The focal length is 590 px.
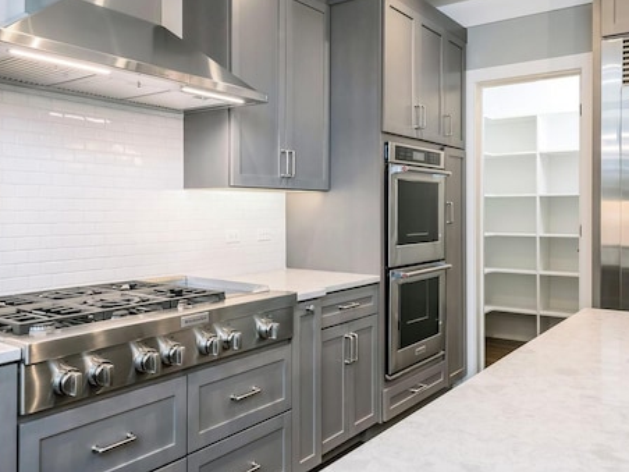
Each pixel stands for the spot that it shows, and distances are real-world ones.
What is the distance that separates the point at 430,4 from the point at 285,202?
1.64 metres

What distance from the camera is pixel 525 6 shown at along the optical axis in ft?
13.4

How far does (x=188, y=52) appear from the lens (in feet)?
7.65

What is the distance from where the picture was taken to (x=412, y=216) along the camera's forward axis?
3.62 m

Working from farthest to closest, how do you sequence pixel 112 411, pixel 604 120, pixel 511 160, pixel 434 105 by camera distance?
pixel 511 160, pixel 434 105, pixel 604 120, pixel 112 411

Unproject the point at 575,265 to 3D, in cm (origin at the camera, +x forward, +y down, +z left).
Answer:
(560, 26, -235)

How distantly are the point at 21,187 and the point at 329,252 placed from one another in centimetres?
180

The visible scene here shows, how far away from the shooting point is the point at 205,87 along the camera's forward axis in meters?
2.32

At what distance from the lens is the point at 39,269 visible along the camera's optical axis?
2.37m

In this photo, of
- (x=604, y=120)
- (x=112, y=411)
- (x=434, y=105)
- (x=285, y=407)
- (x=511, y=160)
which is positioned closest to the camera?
(x=112, y=411)

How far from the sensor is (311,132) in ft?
10.9

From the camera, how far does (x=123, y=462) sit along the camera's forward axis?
1.88 metres

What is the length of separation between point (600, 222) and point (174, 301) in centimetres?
234

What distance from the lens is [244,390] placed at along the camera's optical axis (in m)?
2.37

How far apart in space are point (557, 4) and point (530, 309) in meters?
2.85

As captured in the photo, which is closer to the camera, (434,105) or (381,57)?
(381,57)

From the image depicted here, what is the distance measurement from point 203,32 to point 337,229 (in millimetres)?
1334

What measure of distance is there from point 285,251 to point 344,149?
0.75 meters

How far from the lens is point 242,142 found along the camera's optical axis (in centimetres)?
285

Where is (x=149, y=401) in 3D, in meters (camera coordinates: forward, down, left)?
(1.95, 0.55, 0.55)

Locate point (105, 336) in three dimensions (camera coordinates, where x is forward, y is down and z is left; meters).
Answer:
(1.79, 0.31, 0.64)

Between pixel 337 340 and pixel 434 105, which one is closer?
pixel 337 340

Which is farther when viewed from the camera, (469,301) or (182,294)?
(469,301)
